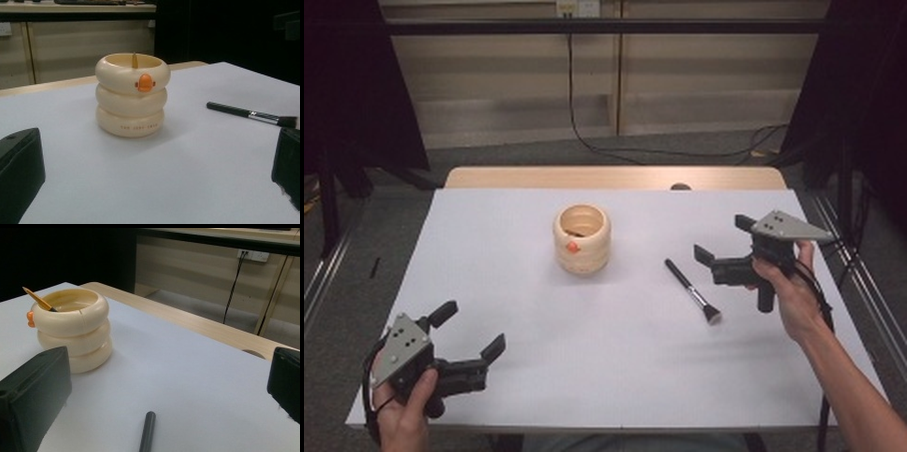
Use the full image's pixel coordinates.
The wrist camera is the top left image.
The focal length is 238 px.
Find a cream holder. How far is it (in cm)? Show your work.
Position in the image: (132, 94)
Edges: (133, 54), (133, 137)
Apparent span = 137 − 54 = 83 px
True span ≈ 11.0 cm
Distance = focal length × true span / apparent span = 238 × 11.0 / 83 = 31.5 cm
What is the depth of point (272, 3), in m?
1.065
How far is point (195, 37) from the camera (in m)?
1.517
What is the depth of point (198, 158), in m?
0.302
